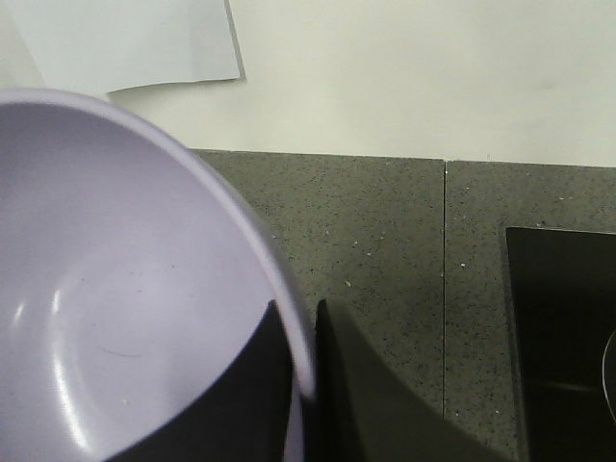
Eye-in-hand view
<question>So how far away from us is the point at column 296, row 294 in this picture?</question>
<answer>Around 10 cm</answer>
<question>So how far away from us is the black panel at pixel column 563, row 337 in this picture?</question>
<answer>Around 41 cm</answer>
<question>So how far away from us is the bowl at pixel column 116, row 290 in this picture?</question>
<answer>Around 16 cm</answer>
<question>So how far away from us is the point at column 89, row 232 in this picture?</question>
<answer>Around 15 cm</answer>
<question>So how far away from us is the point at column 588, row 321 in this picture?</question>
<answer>Around 41 cm</answer>
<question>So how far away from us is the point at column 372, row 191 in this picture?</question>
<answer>Around 55 cm</answer>
